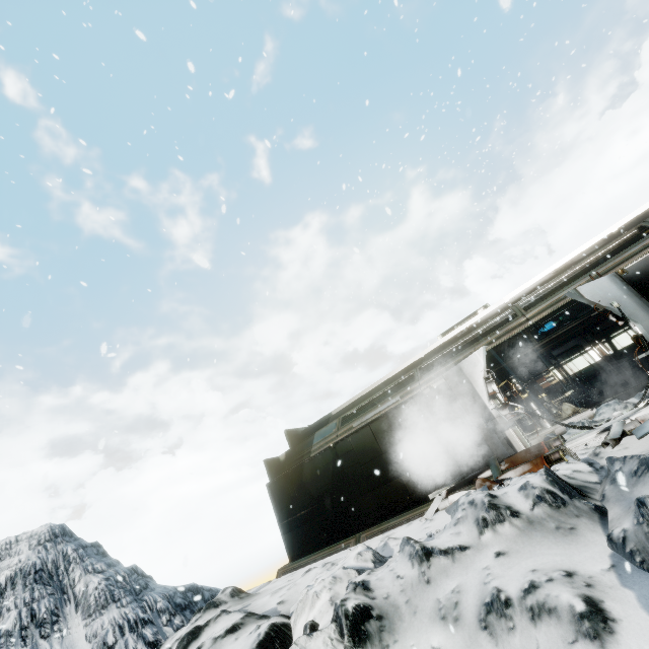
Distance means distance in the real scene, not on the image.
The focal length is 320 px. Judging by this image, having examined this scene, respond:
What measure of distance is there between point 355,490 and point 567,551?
23.9 ft

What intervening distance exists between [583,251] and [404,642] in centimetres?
1160

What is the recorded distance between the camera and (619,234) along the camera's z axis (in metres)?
9.77

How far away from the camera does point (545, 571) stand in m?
3.73

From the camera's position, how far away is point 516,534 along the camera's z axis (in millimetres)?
4551

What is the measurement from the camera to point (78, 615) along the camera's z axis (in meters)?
9.28

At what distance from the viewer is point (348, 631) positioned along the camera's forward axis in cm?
439

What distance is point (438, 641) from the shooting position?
381cm

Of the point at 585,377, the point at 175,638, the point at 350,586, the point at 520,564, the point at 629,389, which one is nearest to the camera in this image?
the point at 520,564

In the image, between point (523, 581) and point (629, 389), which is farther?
point (629, 389)

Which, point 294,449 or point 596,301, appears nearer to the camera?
point 596,301

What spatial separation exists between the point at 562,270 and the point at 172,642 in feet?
50.3

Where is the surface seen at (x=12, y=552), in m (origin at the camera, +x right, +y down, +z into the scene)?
(-10.27, 7.50, 10.69)

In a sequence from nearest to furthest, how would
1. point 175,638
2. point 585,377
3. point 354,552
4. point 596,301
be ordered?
point 354,552 < point 596,301 < point 175,638 < point 585,377

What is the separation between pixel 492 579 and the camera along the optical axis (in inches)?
157

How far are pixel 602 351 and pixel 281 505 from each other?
14.7 meters

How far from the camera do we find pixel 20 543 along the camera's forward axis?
1098 cm

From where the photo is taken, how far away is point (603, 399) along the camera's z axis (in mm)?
12812

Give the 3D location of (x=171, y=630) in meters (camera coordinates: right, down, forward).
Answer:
(-4.43, 8.87, 9.41)

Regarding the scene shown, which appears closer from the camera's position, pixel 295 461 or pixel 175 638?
pixel 175 638

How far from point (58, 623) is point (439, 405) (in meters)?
12.3

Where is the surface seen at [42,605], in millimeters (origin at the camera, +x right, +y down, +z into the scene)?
(-7996, 7967, 9188)

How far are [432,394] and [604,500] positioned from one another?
5315 mm
